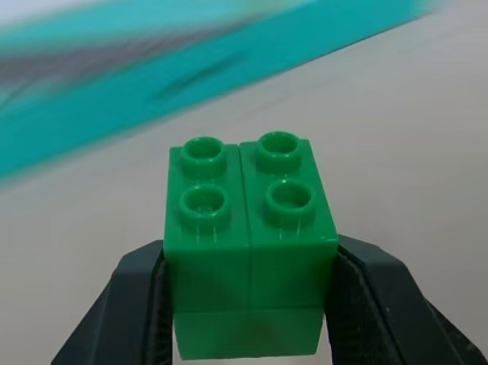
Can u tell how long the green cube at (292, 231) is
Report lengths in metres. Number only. 0.037
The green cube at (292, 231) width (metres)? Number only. 0.016
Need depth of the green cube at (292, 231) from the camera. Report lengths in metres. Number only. 0.086
